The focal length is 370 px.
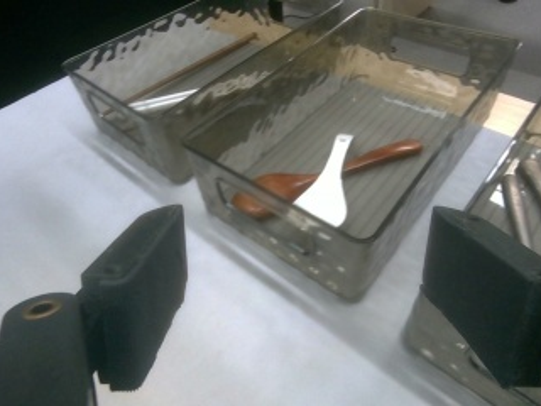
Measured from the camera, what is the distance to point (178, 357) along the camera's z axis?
0.781 feet

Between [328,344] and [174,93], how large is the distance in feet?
1.096

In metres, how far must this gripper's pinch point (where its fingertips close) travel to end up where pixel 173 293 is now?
0.044

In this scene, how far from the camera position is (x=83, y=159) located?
1.231 ft

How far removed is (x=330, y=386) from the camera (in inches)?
8.60

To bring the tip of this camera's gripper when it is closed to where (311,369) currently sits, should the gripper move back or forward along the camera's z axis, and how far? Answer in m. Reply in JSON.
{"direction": "forward", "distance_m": 0.114}

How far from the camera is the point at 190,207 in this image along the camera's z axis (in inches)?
12.65

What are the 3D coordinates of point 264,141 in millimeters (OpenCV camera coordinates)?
(-5, -58, 345)

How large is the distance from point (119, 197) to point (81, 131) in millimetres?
125

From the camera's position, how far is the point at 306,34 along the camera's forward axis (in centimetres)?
37.2

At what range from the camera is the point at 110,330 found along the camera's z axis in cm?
6.4

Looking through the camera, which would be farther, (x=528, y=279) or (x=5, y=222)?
(x=5, y=222)

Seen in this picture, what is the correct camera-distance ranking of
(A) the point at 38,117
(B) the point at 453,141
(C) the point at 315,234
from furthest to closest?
1. (A) the point at 38,117
2. (B) the point at 453,141
3. (C) the point at 315,234

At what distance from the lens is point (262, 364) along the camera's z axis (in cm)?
23.1

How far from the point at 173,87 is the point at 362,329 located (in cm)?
35.1

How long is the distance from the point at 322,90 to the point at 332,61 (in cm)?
3.0

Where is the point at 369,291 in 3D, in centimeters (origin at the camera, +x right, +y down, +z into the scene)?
(6.9, 6.2, 25.6)

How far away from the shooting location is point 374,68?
0.413 metres

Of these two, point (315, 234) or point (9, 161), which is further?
point (9, 161)

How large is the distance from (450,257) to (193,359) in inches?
7.75

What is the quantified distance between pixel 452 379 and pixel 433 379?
0.035 feet

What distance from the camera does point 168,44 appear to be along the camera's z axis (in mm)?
428

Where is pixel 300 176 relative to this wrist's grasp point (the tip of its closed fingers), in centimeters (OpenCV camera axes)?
(1.6, -2.9, 20.0)

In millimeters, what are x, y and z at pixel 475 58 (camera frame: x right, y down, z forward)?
(192, -135, 339)

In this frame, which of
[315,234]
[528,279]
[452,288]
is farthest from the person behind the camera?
[315,234]

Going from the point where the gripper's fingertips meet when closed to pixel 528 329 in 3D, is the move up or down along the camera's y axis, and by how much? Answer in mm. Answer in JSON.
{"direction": "down", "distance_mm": 16}

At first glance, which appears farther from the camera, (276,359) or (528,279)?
(276,359)
